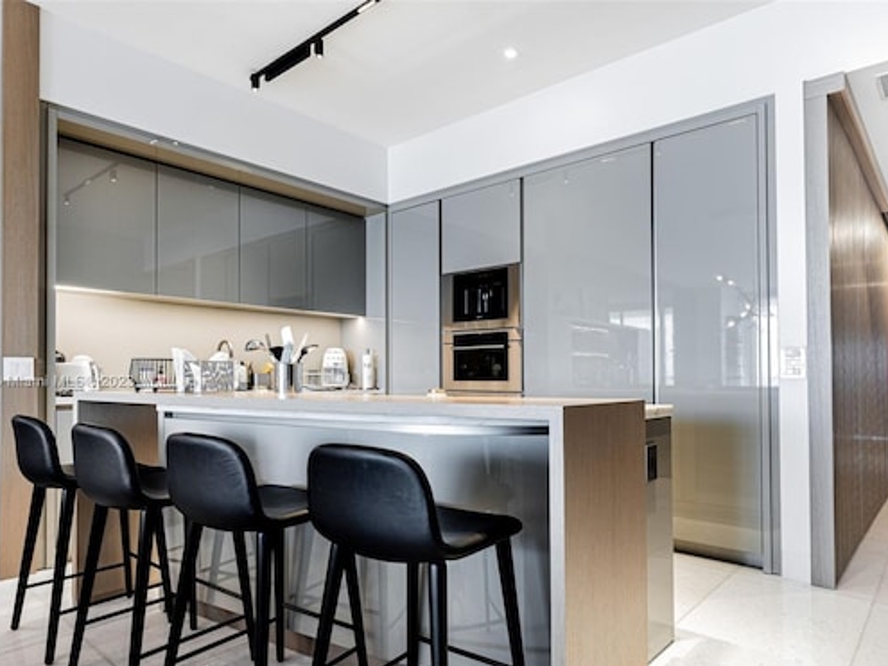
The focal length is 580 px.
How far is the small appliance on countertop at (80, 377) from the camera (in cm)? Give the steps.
Endpoints: (54, 376), (100, 376)
Real size ≈ 27.1 cm
Size in pixels = 100 − 54 = 46 px
Depth = focal length × real size ÷ size in pixels = 580 × 27.1 ÷ 46 = 341.7 cm
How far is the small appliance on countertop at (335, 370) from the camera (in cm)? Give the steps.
Endpoints: (335, 347), (335, 389)
Real size ≈ 36.2 cm
Size in pixels = 389 − 347 = 42 px
Depth = focal length × real size ÷ size in pixels = 580 × 36.2 ÷ 42 = 499.9 cm
